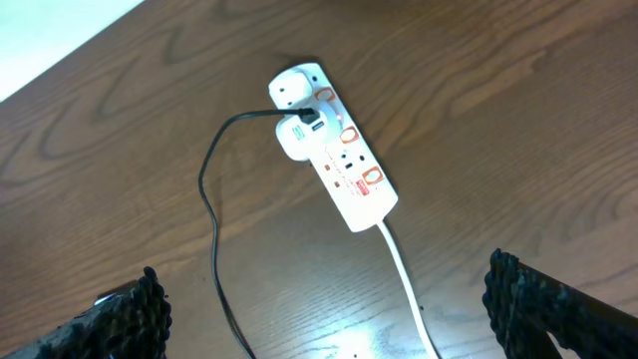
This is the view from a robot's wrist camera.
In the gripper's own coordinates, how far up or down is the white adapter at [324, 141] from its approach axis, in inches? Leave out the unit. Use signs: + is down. 1.4
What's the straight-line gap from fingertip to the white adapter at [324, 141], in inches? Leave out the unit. 10.3
